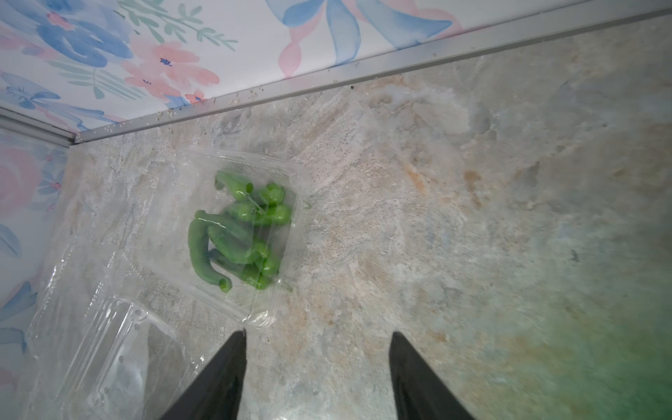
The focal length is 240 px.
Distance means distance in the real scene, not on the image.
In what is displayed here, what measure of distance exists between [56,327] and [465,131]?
0.69 m

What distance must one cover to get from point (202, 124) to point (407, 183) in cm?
30.4

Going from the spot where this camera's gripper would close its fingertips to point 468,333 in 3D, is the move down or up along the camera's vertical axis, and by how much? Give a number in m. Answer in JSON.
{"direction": "down", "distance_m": 0.039}

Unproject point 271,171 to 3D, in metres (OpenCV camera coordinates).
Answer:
(-0.062, -0.043, 0.284)

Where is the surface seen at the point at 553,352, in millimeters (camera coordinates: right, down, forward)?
(160, 92, 163)

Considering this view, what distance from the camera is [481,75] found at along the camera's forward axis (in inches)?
8.23

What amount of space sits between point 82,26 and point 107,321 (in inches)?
14.66

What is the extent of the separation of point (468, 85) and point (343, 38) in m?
0.13

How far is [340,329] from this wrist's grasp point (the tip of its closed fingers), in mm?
139

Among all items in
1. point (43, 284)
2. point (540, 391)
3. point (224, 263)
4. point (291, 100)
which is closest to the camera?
point (540, 391)

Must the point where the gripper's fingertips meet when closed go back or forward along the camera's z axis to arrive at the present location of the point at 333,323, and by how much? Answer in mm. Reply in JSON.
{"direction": "forward", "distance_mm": 131}

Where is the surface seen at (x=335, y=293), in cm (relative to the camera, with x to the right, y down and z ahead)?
(1.2, 7.6, 23.0)

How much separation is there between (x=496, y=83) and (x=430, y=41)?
0.08 m

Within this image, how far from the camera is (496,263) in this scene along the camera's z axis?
183 mm

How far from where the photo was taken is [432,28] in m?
0.23

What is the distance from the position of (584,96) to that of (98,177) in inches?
26.76

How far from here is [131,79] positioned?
1.126 ft

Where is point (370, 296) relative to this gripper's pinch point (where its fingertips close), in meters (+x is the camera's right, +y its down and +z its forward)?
(0.043, 0.024, 0.121)

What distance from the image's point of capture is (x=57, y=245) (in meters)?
0.47

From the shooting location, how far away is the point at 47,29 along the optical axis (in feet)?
0.89

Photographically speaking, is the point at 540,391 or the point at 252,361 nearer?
the point at 252,361

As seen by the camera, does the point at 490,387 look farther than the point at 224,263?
No

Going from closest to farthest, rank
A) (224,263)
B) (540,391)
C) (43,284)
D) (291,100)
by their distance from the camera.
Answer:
1. (540,391)
2. (224,263)
3. (291,100)
4. (43,284)

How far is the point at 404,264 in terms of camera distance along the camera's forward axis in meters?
0.21

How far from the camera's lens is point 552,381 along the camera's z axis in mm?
161

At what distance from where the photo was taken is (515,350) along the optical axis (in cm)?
17.1
